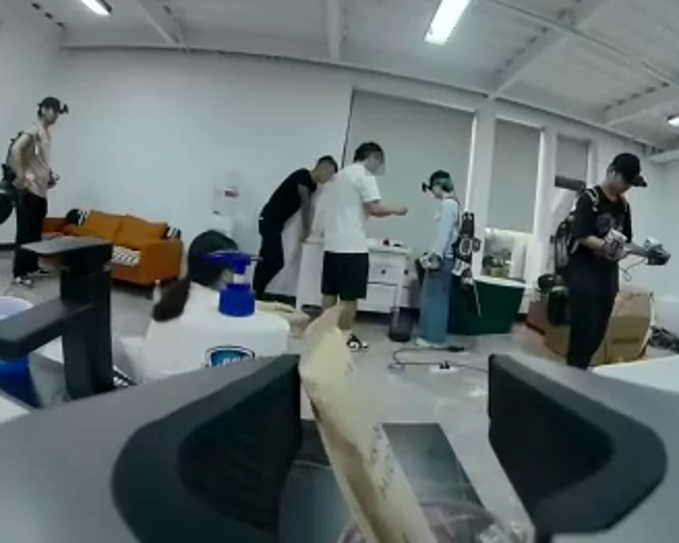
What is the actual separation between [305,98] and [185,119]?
53.48 inches

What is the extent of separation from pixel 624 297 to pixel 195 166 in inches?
167.95

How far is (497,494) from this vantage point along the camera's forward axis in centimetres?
100.0

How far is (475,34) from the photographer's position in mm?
2140

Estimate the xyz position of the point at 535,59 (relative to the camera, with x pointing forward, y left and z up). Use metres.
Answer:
(2.049, -1.736, 1.900)

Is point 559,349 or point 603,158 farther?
point 603,158

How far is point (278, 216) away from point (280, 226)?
0.332 feet

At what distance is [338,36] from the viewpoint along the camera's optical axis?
239.6cm

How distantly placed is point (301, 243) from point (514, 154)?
2774 millimetres

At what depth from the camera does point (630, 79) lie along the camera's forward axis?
199.3cm

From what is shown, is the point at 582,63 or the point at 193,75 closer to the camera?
the point at 582,63

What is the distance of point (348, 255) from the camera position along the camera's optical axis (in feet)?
7.415

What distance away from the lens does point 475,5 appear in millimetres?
1763

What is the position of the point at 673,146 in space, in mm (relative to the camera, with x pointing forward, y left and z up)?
(2741, -4868, 1650)

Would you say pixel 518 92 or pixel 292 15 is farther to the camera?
pixel 518 92

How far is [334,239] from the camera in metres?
2.280

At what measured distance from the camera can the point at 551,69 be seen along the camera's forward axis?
233.6 centimetres

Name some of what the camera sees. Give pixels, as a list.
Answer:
- paper-wrapped toothbrush (371, 475)
